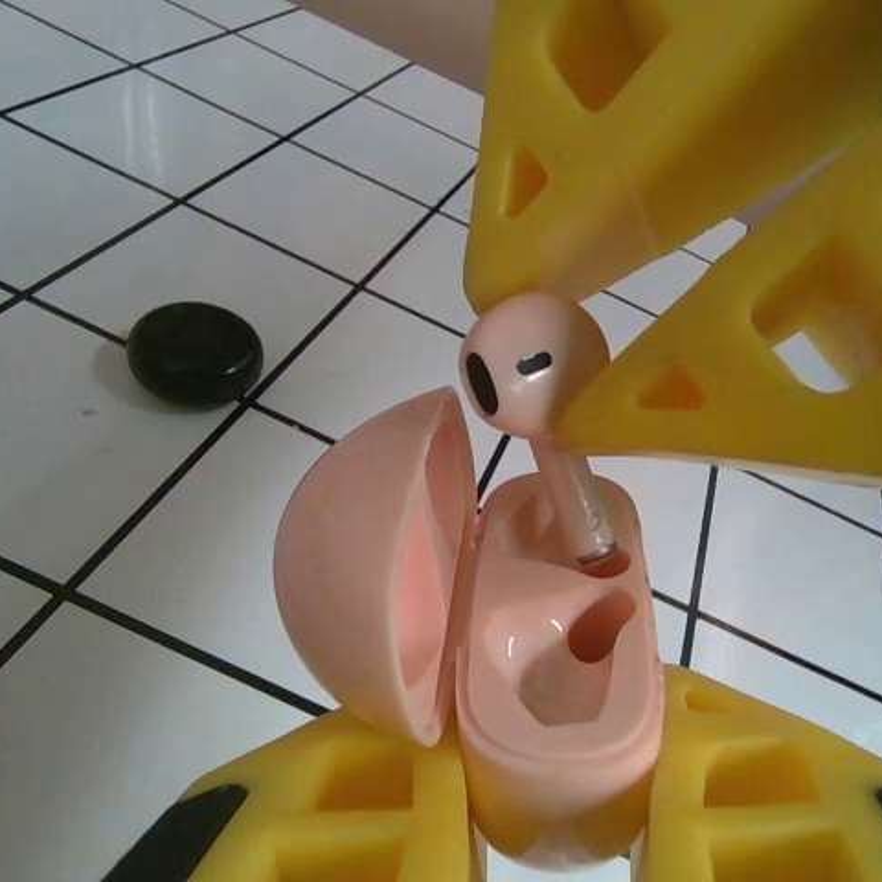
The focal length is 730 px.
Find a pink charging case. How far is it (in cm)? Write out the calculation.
Position in the image: (559, 735)
Endpoints: (328, 455), (655, 758)
Size in pixels = √((655 − 328)² + (758 − 455)²) = 446 px
Real size ≈ 4.3 cm
Distance = focal length × real size / size in pixels = 730 × 4.3 / 446 = 7.0 cm
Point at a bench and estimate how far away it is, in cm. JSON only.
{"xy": [100, 166], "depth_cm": 36.3}
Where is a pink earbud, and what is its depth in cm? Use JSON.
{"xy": [531, 364], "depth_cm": 7.2}
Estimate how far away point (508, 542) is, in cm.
8.8
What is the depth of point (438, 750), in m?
0.068
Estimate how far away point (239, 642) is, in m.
0.228
